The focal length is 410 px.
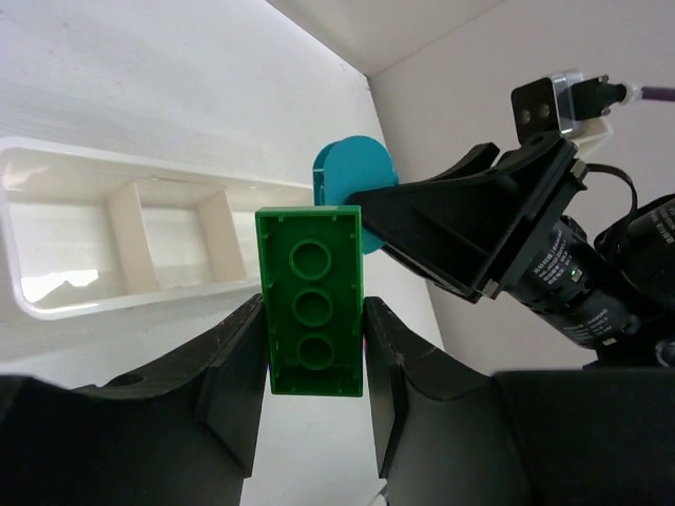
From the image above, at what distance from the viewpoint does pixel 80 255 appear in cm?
28.0

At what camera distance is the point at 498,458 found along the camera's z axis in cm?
3.8

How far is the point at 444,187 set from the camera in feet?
0.729

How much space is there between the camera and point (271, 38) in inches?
23.39

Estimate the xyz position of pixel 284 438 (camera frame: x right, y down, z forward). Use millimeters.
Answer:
(-53, 170, 391)

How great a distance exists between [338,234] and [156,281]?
0.644ft

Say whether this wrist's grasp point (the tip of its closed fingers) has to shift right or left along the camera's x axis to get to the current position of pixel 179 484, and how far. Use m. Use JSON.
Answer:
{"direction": "left", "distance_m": 0.020}

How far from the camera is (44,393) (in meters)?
0.037

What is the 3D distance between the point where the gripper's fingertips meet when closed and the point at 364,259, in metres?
0.485

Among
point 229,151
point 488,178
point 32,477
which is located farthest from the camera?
point 229,151

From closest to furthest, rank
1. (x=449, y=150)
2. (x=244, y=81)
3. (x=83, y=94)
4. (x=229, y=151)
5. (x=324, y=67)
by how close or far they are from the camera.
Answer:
(x=83, y=94)
(x=229, y=151)
(x=244, y=81)
(x=324, y=67)
(x=449, y=150)

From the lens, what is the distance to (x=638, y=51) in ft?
2.239

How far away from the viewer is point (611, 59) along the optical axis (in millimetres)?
702

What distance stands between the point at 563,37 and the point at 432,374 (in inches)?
34.44

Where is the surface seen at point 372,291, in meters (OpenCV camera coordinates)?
(0.050, 0.049, 0.622)

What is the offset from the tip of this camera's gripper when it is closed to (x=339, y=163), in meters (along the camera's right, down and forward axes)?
(0.006, -0.066, 0.066)

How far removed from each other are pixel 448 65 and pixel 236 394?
2.975 feet

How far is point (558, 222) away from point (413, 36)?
724mm

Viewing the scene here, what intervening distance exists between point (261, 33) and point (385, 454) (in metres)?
0.613

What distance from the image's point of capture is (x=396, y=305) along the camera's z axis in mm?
677

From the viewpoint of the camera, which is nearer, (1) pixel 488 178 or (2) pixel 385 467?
(2) pixel 385 467

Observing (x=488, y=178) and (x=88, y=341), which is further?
(x=88, y=341)

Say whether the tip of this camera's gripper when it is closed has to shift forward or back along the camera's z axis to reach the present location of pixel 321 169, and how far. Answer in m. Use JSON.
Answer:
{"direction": "forward", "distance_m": 0.068}

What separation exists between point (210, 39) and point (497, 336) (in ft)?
2.284

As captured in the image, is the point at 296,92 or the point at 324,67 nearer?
the point at 296,92

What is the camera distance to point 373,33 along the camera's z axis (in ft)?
2.585

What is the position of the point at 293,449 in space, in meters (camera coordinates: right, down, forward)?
(-0.044, 0.184, 0.397)
